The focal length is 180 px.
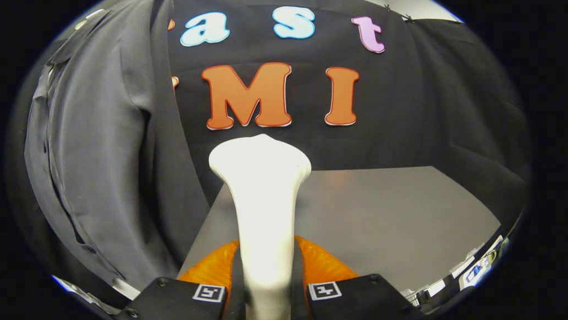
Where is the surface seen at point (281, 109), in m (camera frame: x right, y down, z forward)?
(-0.007, -0.263, 0.801)

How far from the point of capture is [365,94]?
818 mm

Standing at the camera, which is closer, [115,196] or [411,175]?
[115,196]

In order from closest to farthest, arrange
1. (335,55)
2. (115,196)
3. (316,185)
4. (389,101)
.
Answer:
(115,196)
(316,185)
(335,55)
(389,101)

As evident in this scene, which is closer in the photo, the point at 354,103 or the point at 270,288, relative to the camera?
the point at 270,288

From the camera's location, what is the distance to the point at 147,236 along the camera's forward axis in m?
0.124

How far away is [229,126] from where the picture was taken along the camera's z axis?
76.6 centimetres

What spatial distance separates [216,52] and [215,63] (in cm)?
6.7

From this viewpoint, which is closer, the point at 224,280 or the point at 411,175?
the point at 224,280

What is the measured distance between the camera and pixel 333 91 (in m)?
0.799

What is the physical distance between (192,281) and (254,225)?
62mm

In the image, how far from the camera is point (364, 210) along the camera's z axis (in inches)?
10.86

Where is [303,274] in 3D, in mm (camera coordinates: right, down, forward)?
(13, 76, 85)

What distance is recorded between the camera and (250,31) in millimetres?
628

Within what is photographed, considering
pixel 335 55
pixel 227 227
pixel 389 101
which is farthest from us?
pixel 389 101

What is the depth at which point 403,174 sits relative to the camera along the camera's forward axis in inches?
15.62

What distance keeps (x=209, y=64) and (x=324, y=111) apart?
0.591 m

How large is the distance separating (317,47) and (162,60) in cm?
81.7

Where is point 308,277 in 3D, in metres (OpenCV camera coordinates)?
(0.016, 0.076, 0.082)

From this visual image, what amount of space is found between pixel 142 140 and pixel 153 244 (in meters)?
0.122

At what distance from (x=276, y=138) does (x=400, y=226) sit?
27.79 inches

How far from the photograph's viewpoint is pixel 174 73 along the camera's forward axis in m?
0.617

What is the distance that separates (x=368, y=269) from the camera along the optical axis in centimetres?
15.9
